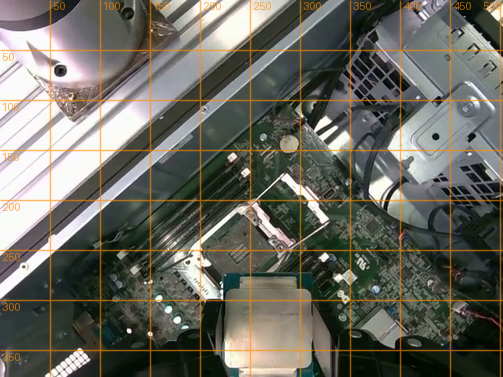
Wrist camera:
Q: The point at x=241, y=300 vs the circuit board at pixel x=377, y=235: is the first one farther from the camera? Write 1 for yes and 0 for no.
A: 0
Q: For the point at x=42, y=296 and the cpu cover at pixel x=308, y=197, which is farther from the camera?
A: The cpu cover at pixel x=308, y=197
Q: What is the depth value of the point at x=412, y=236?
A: Around 13.2 inches
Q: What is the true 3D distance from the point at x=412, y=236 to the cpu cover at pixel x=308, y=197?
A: Around 4.8 inches
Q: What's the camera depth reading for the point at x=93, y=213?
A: Around 7.0 inches
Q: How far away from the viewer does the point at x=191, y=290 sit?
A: Around 12.6 inches
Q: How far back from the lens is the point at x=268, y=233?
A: Around 12.5 inches
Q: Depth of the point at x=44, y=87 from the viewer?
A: Around 13.7 inches
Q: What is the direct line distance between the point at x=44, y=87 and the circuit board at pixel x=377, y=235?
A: Around 15.8 inches
